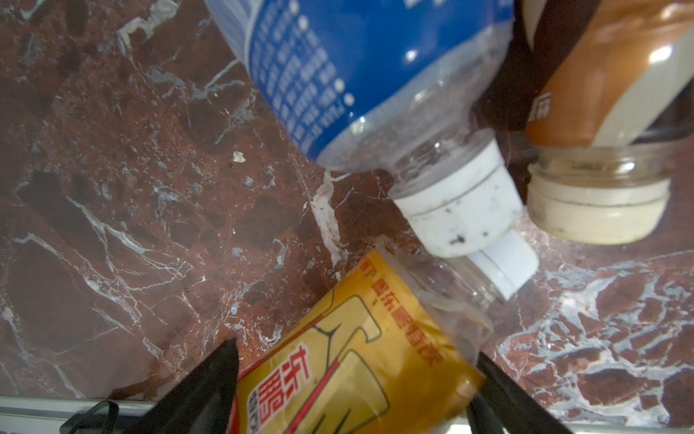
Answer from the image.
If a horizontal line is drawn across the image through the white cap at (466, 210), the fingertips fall below it.
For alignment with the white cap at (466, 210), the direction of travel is right.
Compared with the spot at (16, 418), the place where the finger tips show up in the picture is higher.
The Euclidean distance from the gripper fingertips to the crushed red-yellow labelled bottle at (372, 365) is 0.029 m.
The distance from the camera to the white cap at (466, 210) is 0.062 m.
